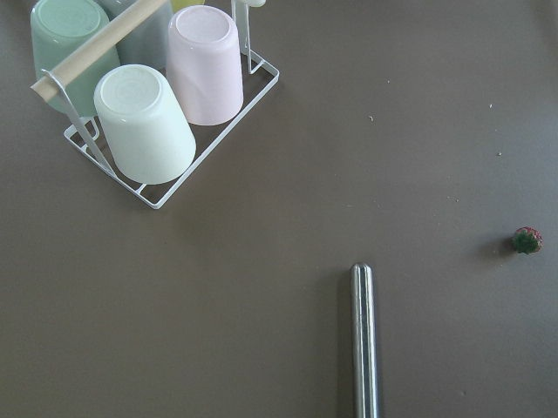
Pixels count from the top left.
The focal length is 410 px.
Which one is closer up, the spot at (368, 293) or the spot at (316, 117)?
the spot at (368, 293)
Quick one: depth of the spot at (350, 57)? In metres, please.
about 0.54 m
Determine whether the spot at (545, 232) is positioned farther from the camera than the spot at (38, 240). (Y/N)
Y
